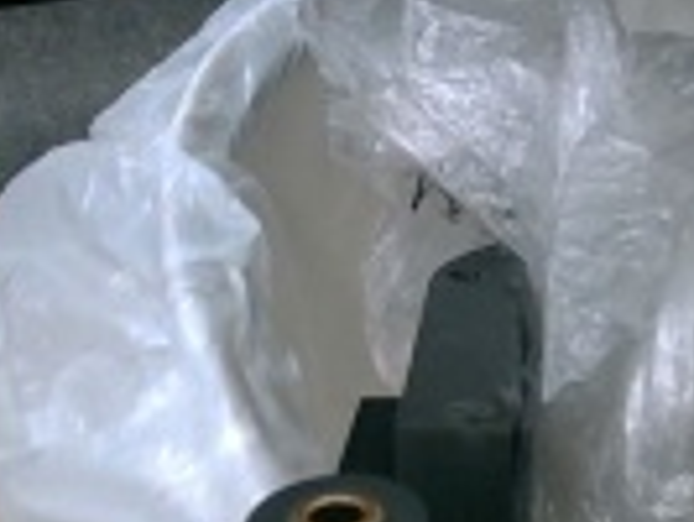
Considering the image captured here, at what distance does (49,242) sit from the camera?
0.693 ft

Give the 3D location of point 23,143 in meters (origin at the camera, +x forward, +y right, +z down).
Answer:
(1.392, -0.363, -0.136)

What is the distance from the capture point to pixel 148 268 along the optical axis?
191 millimetres

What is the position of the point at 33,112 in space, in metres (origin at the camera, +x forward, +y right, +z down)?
(1.422, -0.359, -0.176)

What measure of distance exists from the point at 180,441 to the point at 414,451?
0.100 meters

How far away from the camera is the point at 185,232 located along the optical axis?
189mm

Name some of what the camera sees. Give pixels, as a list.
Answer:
- crumpled clear plastic bag [670, 237]

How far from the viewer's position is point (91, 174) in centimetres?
20.8

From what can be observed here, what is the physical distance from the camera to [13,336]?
8.29 inches

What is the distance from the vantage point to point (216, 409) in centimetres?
17.0

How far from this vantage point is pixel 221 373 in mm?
174

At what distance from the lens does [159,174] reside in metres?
0.197
